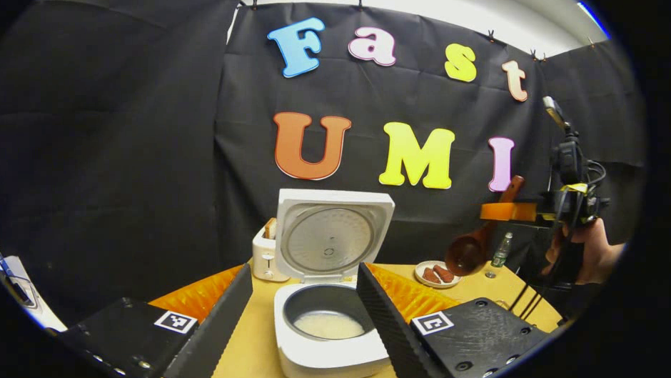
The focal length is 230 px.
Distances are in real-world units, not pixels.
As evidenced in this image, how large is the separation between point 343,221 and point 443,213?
2.229 feet

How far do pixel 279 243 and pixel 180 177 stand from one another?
54.4 centimetres

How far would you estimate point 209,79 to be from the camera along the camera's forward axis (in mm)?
693

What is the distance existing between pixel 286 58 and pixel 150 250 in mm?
1006

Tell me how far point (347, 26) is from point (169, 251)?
4.268 ft

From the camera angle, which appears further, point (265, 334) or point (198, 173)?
point (198, 173)

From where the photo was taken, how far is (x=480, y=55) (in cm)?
79.2

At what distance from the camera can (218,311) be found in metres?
0.083

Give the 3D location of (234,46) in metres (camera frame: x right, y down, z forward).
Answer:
(-0.434, -0.705, 0.743)

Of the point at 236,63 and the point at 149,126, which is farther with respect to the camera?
the point at 236,63

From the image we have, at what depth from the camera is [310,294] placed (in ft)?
1.481

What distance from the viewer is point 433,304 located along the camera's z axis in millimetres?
92

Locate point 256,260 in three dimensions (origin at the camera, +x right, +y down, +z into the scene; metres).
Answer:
(-0.232, 0.251, 0.632)

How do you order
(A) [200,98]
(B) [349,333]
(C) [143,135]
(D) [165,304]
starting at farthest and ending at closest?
(A) [200,98] → (C) [143,135] → (B) [349,333] → (D) [165,304]

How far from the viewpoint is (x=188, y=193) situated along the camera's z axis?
0.715m

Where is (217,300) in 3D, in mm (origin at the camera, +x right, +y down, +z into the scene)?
(-57, 66, 91)

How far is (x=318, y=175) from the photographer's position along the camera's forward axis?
898 mm

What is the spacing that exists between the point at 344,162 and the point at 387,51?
59.6 cm

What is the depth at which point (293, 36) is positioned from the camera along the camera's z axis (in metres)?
0.772

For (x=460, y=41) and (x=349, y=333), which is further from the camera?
(x=460, y=41)

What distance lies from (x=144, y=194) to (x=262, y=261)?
0.451 m

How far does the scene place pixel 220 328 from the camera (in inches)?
3.13

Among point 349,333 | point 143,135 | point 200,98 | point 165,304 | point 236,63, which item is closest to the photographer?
point 165,304
